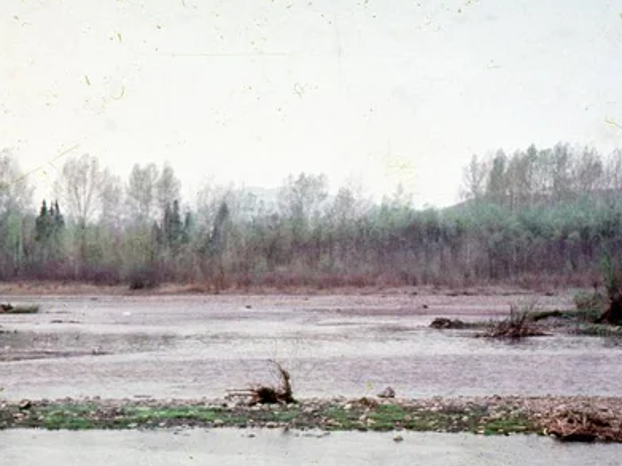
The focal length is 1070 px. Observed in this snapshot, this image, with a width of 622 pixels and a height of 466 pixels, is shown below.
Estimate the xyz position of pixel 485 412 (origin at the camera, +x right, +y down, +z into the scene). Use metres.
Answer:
(3.27, 3.36, 20.11)

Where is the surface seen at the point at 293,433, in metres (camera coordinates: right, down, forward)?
(-0.30, 3.39, 18.09)

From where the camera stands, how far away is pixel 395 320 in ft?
187

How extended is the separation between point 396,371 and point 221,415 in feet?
39.3

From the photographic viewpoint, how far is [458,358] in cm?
3527

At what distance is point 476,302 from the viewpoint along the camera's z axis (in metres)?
71.4

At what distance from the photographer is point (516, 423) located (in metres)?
18.7

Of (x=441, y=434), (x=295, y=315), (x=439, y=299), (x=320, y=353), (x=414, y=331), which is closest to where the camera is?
(x=441, y=434)

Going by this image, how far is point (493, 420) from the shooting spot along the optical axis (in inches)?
753

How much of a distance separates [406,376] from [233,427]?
458 inches

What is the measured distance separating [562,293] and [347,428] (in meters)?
60.8

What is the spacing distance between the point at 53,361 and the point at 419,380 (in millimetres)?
12115

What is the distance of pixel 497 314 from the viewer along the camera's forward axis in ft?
199

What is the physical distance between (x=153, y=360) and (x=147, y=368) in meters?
2.77

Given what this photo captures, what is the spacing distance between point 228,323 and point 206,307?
16.3m

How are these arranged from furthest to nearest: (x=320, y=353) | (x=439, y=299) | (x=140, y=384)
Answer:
(x=439, y=299) → (x=320, y=353) → (x=140, y=384)

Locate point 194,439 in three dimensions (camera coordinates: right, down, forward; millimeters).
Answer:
(-1896, 3377, 17407)

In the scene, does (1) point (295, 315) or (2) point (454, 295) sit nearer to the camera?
(1) point (295, 315)

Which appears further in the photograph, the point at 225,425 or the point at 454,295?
the point at 454,295

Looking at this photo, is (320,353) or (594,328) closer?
(320,353)

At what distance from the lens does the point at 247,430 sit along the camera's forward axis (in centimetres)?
1837

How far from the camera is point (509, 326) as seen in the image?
46.2 metres

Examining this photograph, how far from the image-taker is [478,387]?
26783mm
